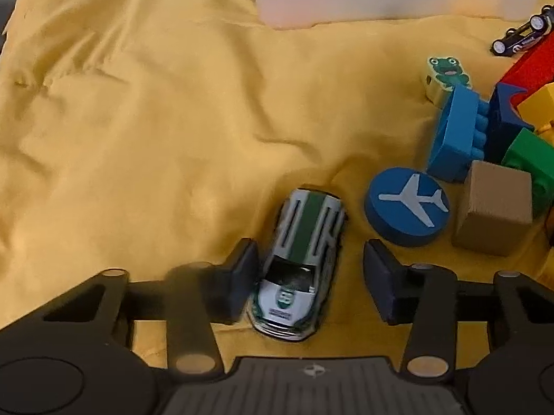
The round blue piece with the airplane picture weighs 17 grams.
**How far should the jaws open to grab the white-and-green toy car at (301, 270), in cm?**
About 2.6 cm, judging by the image.

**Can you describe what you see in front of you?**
My open gripper is over a wrinkled yellow cloth, with a white and green toy car between its black fingers. To the right are a round blue piece with a white airplane on it, a plain wooden-looking block, a small piece with a green frog face, and a cluster of colorful toy blocks. Another small toy vehicle is partly visible in the top right corner.

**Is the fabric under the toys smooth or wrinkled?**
Wrinkled.

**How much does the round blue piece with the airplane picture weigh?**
The round blue piece with the airplane picture weighs 17 grams.

